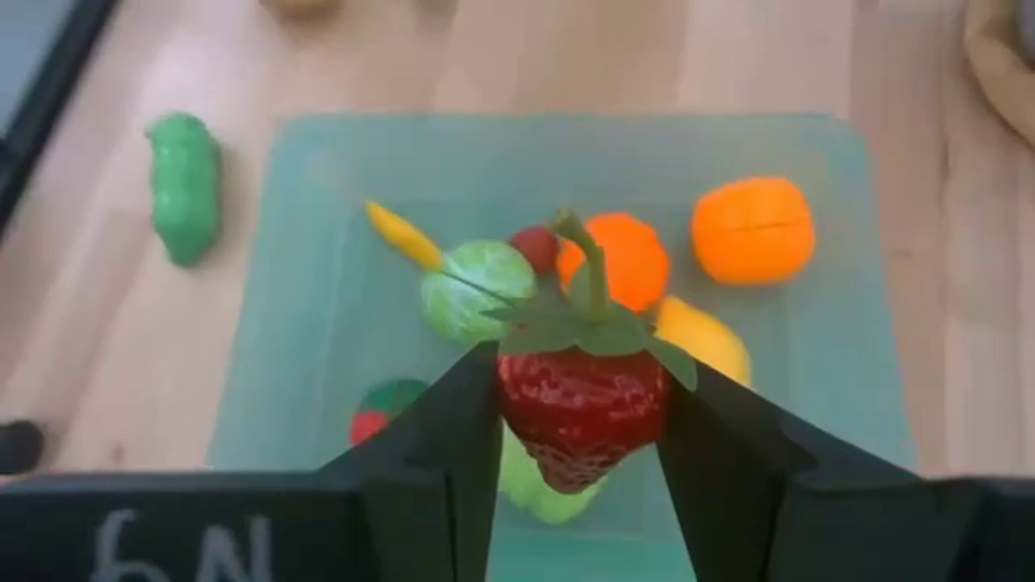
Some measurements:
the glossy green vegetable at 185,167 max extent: 84 mm
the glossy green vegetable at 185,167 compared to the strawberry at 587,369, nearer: The strawberry
